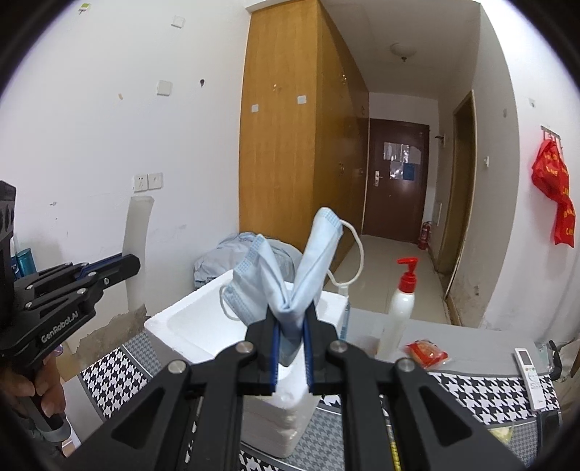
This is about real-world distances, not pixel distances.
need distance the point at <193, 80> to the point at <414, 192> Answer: 136.0 in.
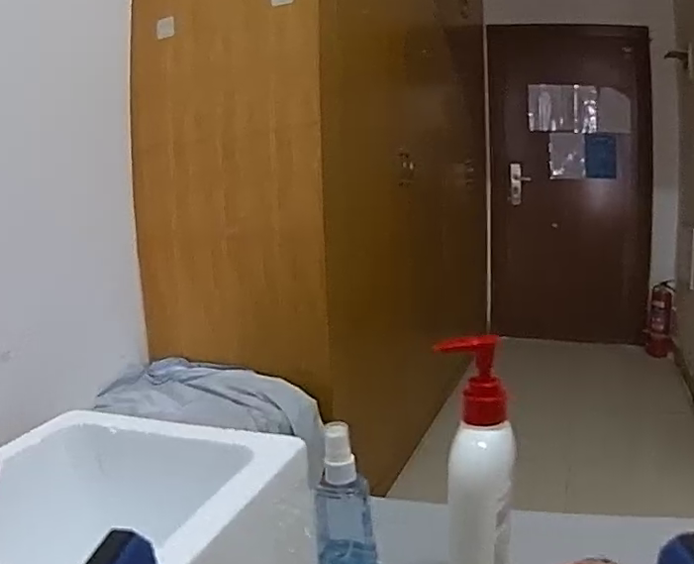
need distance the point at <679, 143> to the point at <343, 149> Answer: 104.1 in.
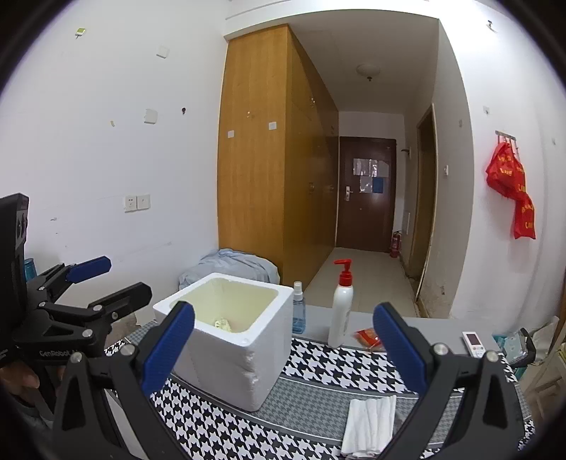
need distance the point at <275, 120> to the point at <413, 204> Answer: 88.2 in.
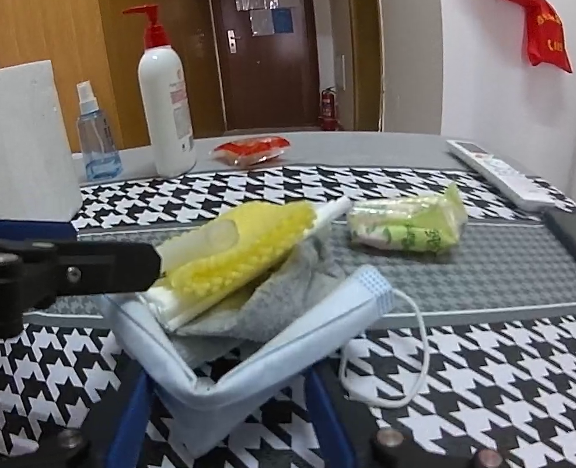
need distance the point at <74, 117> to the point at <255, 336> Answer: 61.4 in.
